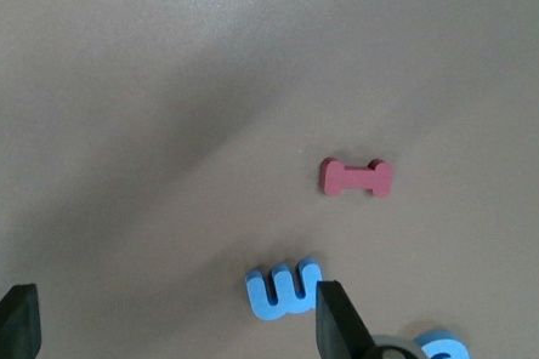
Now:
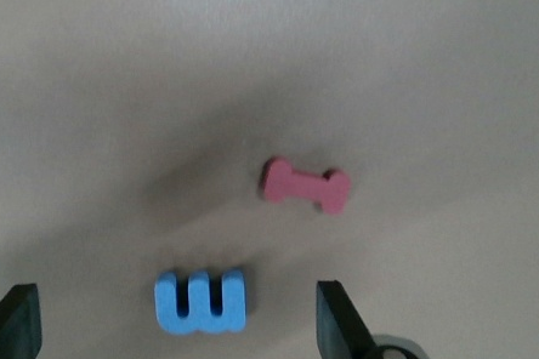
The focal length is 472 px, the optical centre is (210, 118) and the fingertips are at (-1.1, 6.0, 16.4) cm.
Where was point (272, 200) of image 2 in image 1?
[332, 194]
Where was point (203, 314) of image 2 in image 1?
[290, 299]
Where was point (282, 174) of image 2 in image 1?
[336, 171]
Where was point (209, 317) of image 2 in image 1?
[295, 300]
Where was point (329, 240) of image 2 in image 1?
[384, 221]
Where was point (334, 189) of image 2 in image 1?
[380, 177]
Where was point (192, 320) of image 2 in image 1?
[282, 306]
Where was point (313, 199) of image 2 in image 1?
[365, 187]
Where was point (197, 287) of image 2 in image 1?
[282, 277]
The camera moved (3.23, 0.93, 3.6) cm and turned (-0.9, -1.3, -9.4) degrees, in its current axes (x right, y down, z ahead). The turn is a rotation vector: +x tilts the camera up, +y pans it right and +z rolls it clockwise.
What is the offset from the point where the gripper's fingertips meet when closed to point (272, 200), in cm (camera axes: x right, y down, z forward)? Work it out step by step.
Match in image 1: (332, 194)
Lens distortion: small
Without the rotation = (332, 194) rotated by (0.9, 1.3, 9.4) degrees = (330, 207)
Disparity in x = 330 - 272 = 58 px
Pixels from centre = 330 - 210 = 120 px
Depth = (focal length * move right - pixels from centre * move ahead) / disparity = (472 * 3.23 - 120 * 3.6) / 58 = (1524.56 - 432) / 58 = 1092.56 / 58 = 18.8 cm
Right of the camera = (x - centre x) * depth / focal length = (272 - 210) * 18.8 / 472 = 2.5 cm
Down from the camera = (y - centre y) * depth / focal length = (200 - 118) * 18.8 / 472 = 3.3 cm
From the fingertips = (right, down, depth) - fingertips = (2.5, 3.3, 18.8) - (-1.1, 6.0, 16.4) = (3.6, -2.7, 2.4) cm
Between the fingers? no
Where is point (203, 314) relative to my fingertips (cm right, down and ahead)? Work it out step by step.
Match in image 1: (290, 299)
Lens distortion: small
Without the rotation = (290, 299) rotated by (0.9, 1.3, 9.4) degrees = (270, 303)
Disparity in x = 270 - 203 = 67 px
Pixels from centre = 270 - 210 = 60 px
Depth = (focal length * move right - pixels from centre * move ahead) / disparity = (472 * 3.23 - 60 * 3.6) / 67 = (1524.56 - 216) / 67 = 1308.56 / 67 = 19.5 cm
Right of the camera = (x - centre x) * depth / focal length = (203 - 210) * 19.5 / 472 = -0.3 cm
Down from the camera = (y - centre y) * depth / focal length = (314 - 118) * 19.5 / 472 = 8.1 cm
From the fingertips = (right, down, depth) - fingertips = (-0.3, 8.1, 19.5) - (-1.1, 6.0, 16.4) = (0.8, 2.1, 3.1) cm
Between the fingers? no
